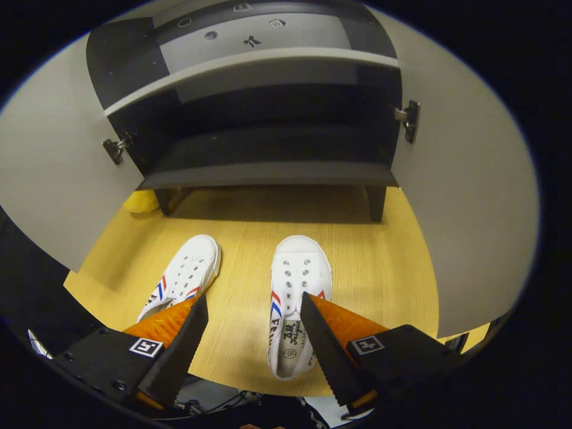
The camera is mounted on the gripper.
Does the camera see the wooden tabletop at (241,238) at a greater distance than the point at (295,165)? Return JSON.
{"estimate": true}
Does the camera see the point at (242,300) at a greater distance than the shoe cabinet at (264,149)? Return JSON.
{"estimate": false}
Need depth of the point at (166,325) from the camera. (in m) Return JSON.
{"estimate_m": 0.080}
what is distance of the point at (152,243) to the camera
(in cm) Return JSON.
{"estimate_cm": 32.9}
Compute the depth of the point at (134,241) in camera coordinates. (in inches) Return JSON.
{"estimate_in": 13.1}
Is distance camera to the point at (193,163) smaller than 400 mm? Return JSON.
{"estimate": true}
